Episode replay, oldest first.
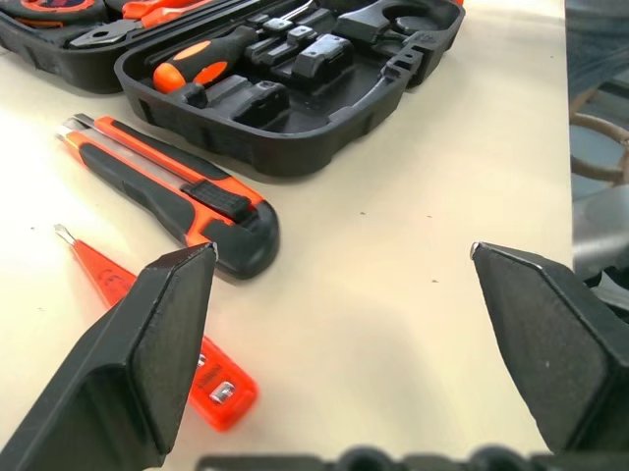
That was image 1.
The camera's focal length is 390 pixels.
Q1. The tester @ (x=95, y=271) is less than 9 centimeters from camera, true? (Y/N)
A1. N

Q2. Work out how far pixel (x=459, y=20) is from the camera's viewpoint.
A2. 27.3 centimeters

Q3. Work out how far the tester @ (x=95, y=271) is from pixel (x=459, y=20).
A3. 28.0 centimeters

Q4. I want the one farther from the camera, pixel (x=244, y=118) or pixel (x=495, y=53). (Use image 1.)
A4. pixel (x=495, y=53)

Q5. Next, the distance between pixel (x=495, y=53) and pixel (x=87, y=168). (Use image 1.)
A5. 30.3 centimeters

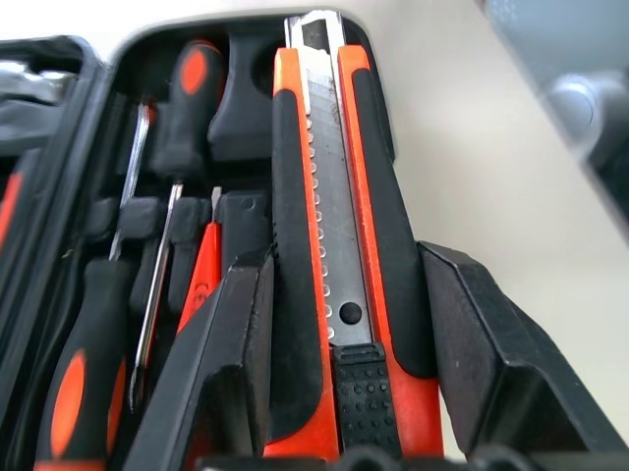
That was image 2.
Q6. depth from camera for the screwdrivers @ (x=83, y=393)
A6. 13.3 centimeters

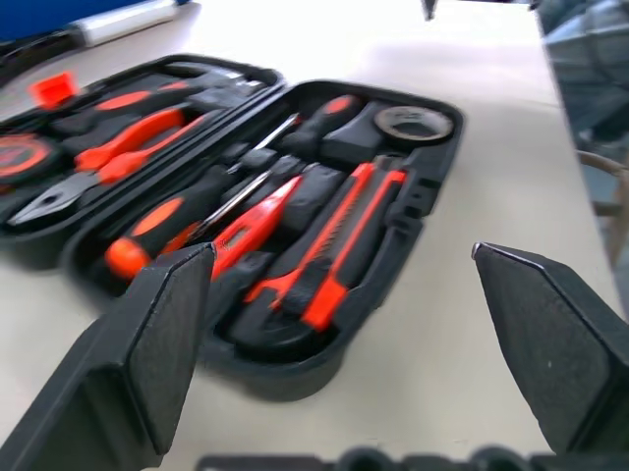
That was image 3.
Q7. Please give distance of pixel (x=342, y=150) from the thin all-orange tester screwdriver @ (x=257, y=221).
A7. 8.1 centimeters

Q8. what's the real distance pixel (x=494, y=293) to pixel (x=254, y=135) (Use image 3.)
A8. 20.2 centimeters

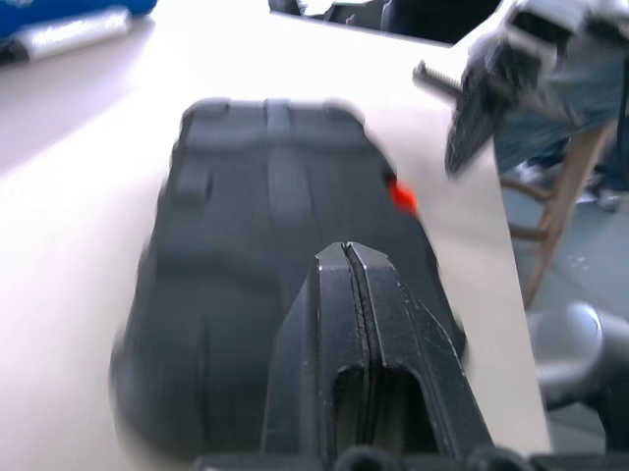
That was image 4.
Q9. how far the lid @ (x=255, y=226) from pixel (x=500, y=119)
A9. 18.0 centimeters

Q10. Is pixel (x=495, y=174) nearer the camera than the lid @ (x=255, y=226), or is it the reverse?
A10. the lid @ (x=255, y=226)

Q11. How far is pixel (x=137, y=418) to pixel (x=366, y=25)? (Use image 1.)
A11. 28.0 centimeters

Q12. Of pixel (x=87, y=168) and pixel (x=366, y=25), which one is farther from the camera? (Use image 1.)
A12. pixel (x=366, y=25)

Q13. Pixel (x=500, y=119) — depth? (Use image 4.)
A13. 25.3 centimeters

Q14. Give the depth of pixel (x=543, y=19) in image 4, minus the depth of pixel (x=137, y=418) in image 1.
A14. 18.6 centimeters

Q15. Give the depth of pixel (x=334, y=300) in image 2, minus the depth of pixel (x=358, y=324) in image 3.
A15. -5.6 centimeters

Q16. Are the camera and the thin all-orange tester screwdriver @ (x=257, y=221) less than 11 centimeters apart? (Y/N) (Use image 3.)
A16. N

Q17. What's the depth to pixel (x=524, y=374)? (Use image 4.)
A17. 18.0 centimeters

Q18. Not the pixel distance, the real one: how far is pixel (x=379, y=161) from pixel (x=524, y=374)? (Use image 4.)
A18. 13.5 centimeters

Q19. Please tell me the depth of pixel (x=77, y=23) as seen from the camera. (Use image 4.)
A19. 41.6 centimeters

